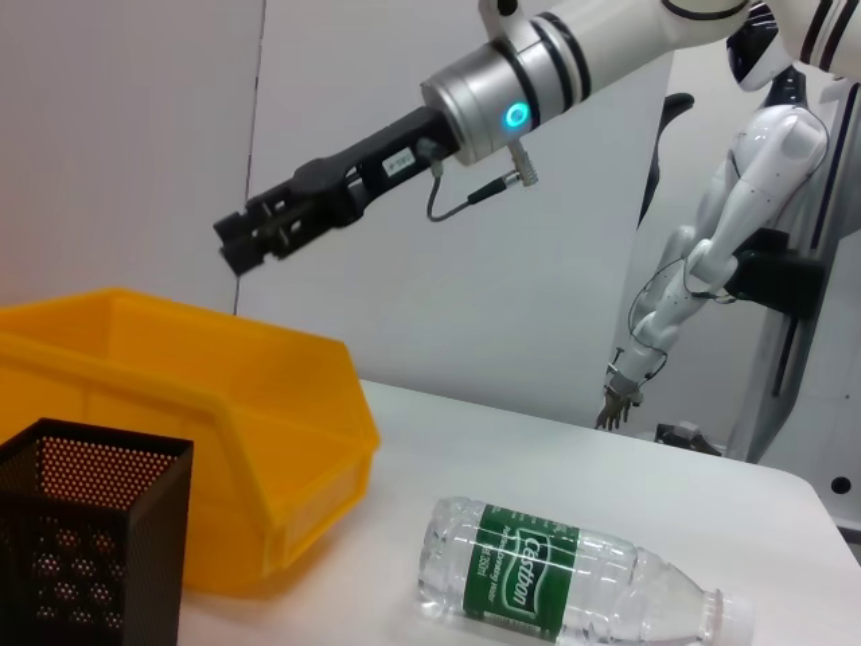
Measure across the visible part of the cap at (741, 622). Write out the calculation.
Real span: about 1.8 cm
Edge pixels: (720, 619), (753, 624)
Span in pixels = sqrt((753 - 720)^2 + (624 - 619)^2) = 33 px
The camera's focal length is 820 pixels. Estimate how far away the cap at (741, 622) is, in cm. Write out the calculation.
Distance from the camera = focal length * real span / span in pixels = 820 * 1.8 / 33 = 44.7 cm
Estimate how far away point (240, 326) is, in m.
0.55
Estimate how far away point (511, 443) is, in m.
0.74
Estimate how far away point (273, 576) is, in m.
0.47
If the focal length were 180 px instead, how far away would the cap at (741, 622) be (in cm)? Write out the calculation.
Distance from the camera = focal length * real span / span in pixels = 180 * 1.8 / 33 = 9.8 cm
